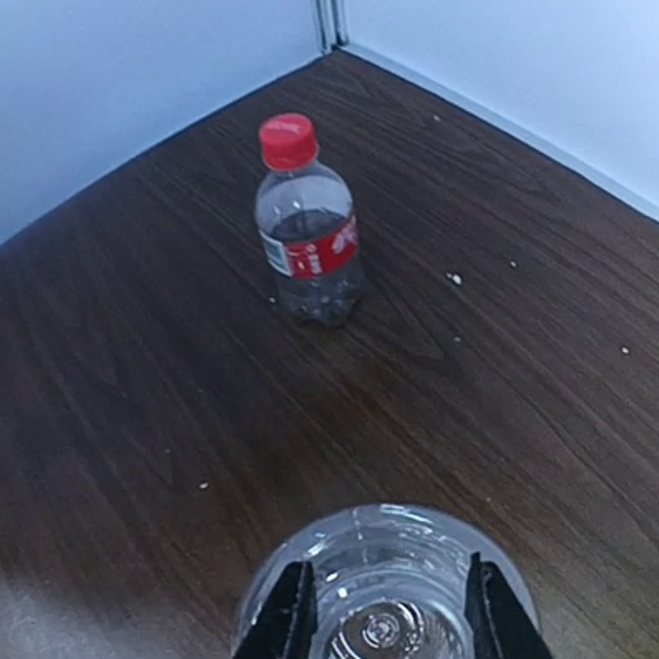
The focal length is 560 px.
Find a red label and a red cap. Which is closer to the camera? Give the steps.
Red label: at (314, 258), depth ≈ 34.2 cm
Red cap: at (289, 146), depth ≈ 29.5 cm
Compare the depths: 29.5 < 34.2
Closer: red cap
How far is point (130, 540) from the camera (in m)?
0.32
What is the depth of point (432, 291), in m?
0.42
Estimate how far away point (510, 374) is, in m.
0.38
